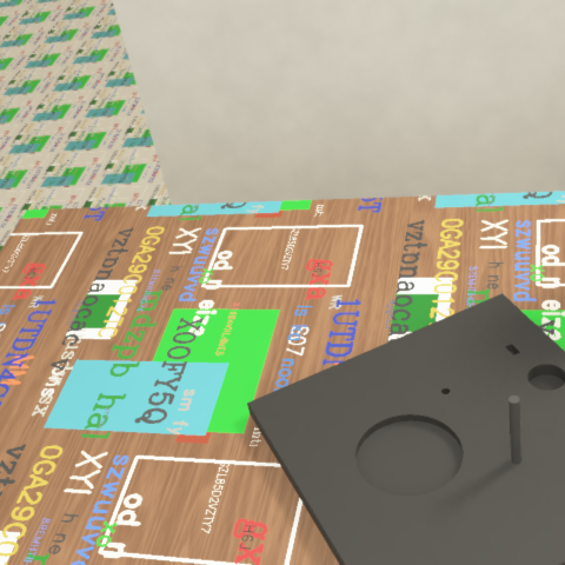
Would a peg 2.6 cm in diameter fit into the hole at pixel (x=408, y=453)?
Yep.

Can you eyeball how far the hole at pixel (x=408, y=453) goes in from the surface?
About 0.5 cm.

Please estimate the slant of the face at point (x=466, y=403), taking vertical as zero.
About 90°.

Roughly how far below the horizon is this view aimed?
About 38°.

